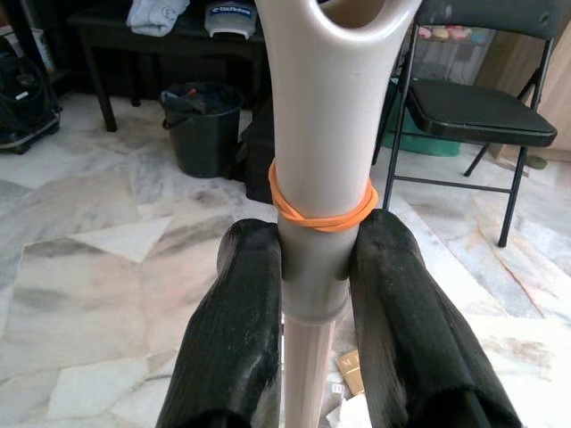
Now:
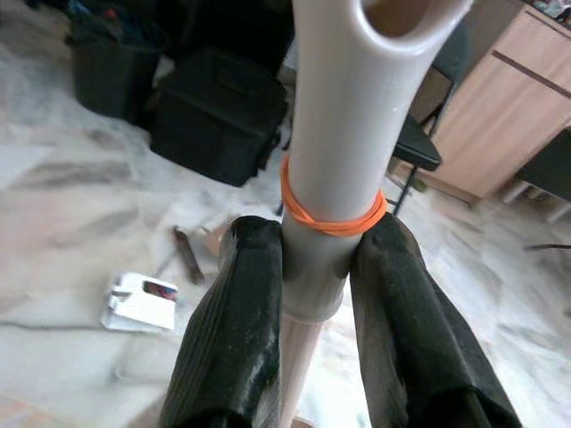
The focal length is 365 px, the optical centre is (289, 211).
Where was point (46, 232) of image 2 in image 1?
[179, 291]
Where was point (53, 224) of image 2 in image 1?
[183, 283]
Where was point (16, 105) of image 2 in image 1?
[138, 189]
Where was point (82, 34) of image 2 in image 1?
[174, 117]
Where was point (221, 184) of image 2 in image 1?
hidden
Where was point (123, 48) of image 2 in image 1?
[207, 117]
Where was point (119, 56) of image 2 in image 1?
[205, 125]
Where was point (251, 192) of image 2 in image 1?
hidden
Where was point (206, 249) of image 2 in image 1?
hidden
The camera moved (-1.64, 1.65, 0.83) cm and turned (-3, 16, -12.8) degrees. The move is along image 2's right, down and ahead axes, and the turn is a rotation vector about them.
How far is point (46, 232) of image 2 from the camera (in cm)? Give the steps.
Same point in image 1: (179, 291)
Lens distortion: small
Corrected for the turn = (179, 291) rotated by (3, -16, 12.8) degrees = (41, 239)
Shift in y = 239 - 232 = 7 px, too small to triangulate
Depth by eye ≈ 83.4 cm
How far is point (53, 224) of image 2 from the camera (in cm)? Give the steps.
Same point in image 1: (183, 283)
Lens distortion: small
Corrected for the turn = (183, 283) rotated by (3, -16, 12.8) degrees = (48, 231)
Shift in y = 231 - 224 = 7 px, too small to triangulate
Depth by eye ≈ 84.8 cm
